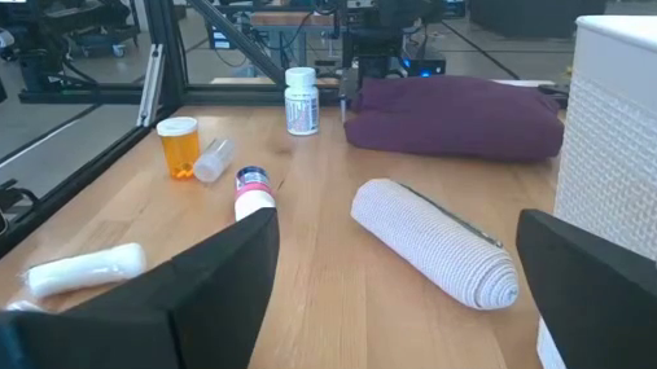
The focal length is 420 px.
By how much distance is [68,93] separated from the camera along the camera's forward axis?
2.507 ft

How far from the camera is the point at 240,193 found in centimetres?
41.8

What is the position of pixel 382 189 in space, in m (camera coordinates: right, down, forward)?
(0.052, 0.005, 0.395)

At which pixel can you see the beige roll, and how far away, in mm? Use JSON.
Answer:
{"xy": [437, 244], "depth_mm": 326}

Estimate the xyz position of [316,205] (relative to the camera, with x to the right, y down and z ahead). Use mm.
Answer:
(-12, 22, 453)

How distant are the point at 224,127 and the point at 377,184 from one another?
34.4 centimetres

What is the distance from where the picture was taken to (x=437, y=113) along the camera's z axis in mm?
553

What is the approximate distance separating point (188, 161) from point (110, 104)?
0.370m

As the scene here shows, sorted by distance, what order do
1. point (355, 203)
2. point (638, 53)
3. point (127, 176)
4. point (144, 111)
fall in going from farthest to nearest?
1. point (144, 111)
2. point (127, 176)
3. point (355, 203)
4. point (638, 53)

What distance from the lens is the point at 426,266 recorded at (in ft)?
1.088

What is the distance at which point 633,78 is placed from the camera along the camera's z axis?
0.537 ft

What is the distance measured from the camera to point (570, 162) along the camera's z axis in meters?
0.227

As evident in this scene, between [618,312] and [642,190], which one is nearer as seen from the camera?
[618,312]

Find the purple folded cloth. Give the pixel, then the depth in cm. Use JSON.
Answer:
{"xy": [455, 114], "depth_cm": 54.3}

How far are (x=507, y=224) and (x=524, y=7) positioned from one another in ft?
15.891

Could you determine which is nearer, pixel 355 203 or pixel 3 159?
pixel 355 203

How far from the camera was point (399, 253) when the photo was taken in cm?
36.2

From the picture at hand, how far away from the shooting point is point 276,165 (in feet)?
1.779

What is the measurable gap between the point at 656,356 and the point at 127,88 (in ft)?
2.772
